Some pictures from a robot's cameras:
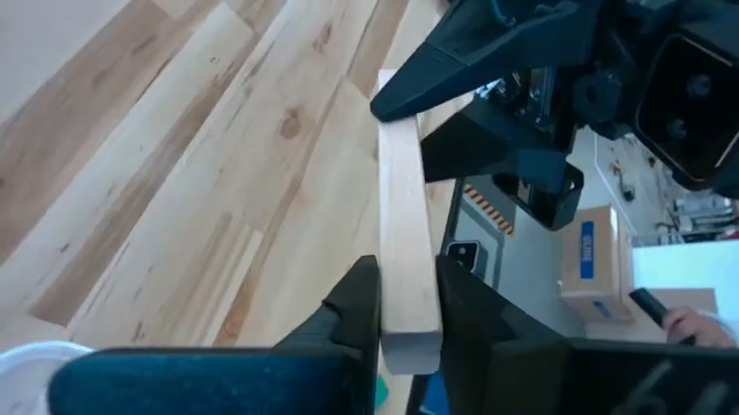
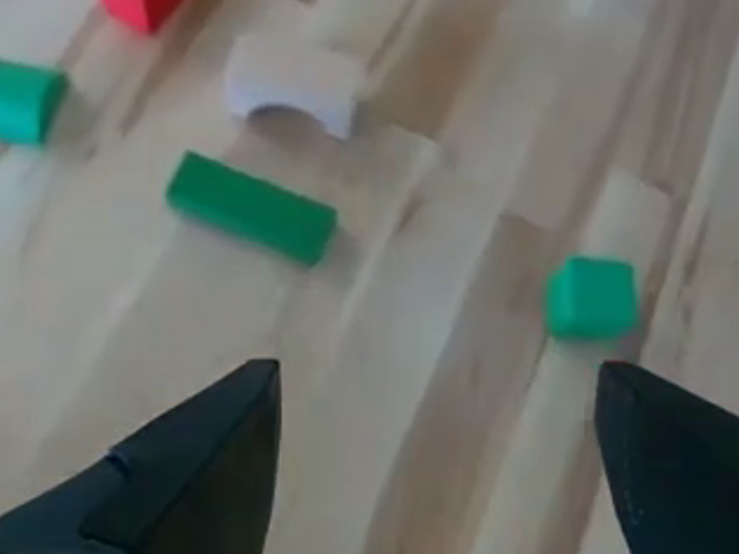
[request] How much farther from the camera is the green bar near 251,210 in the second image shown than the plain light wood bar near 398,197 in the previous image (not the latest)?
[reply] 23.5 centimeters
